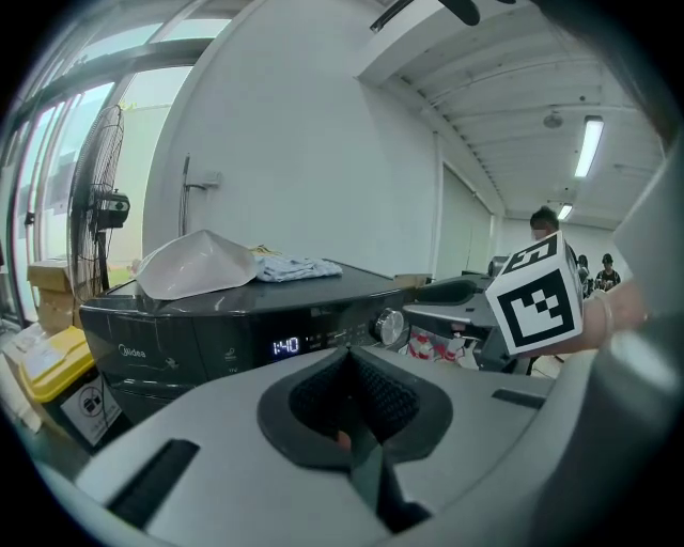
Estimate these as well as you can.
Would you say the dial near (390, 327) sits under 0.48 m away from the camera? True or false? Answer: True.
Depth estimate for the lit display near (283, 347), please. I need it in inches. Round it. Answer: 7 in.
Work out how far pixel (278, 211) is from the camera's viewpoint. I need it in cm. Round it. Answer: 81 cm.
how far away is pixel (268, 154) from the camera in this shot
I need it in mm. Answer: 709 mm.
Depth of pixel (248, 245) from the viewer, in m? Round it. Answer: 0.76 m.
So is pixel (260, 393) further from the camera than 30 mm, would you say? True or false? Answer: True.
